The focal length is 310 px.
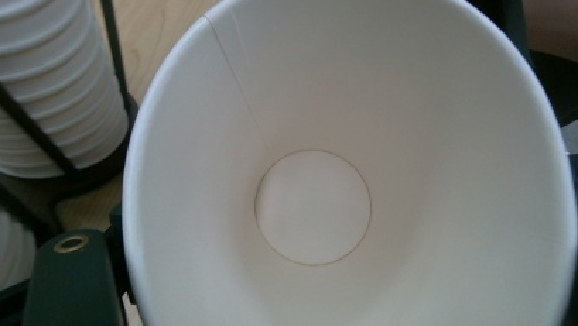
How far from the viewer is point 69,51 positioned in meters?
0.142

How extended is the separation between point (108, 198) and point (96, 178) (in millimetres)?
15

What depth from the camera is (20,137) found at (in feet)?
0.519

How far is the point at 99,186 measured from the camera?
0.211m

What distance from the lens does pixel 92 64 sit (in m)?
0.161

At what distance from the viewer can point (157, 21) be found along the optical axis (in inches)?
12.05

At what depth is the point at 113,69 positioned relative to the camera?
0.199 metres

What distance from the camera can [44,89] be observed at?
0.472 ft

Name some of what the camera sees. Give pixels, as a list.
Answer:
- cup (332, 181)

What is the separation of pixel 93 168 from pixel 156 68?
4.50 inches

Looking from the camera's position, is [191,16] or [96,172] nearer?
[96,172]

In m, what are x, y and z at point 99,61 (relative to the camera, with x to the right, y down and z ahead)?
(-0.103, -0.055, 0.167)

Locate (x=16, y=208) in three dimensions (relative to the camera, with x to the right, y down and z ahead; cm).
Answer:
(-13.6, 2.3, 15.4)

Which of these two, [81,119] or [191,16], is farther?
[191,16]

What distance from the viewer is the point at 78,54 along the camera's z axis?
14.8cm

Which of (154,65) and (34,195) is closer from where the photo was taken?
(34,195)

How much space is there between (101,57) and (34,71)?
40 mm

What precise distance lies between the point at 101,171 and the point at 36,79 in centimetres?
8.2
